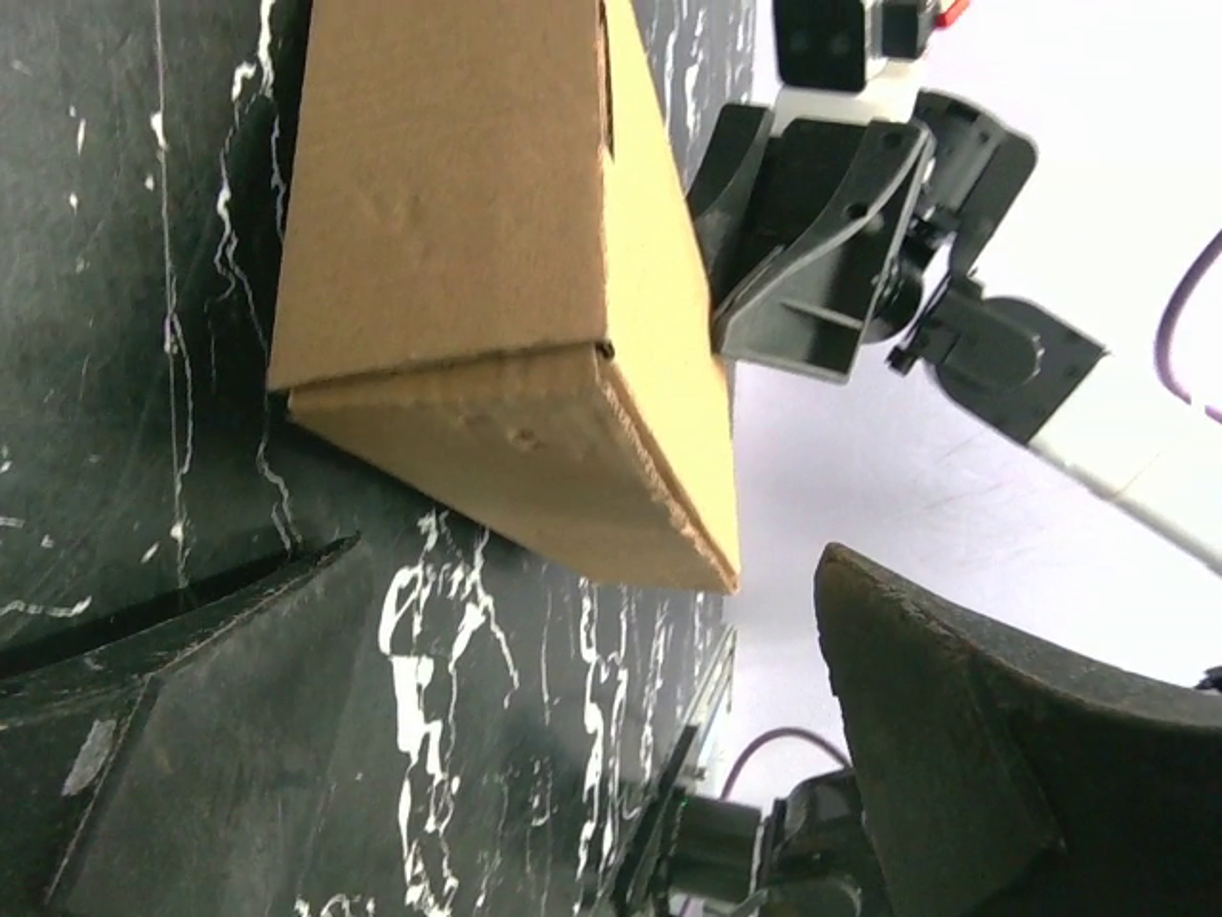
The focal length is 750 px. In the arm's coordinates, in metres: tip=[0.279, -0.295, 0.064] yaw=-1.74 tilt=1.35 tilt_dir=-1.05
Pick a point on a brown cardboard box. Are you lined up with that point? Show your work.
Brown cardboard box: pixel (493, 316)
Where the gripper would land if lowered vertically: (371, 536)
Error right in the image ≈ -0.038 m (measured parallel to the ground, though from here the point appears right of the landing spot)
Error up in the image ≈ 0.047 m
Image right, in the arm's axes = (cos(yaw), sin(yaw)) = (cos(-1.74), sin(-1.74)) = (-0.168, -0.986)
Image up, in the arm's axes = (-sin(yaw), cos(yaw)) = (0.986, -0.168)
Move = error right × image right + error up × image up = -0.038 × (-0.168, -0.986) + 0.047 × (0.986, -0.168) = (0.053, 0.030) m
Goal = tip + move = (0.279, -0.295) + (0.053, 0.030) = (0.332, -0.265) m
Distance to move = √(0.053² + 0.030²) = 0.061 m
Lined up (within 0.02 m)? 0.061 ≥ 0.02, so no
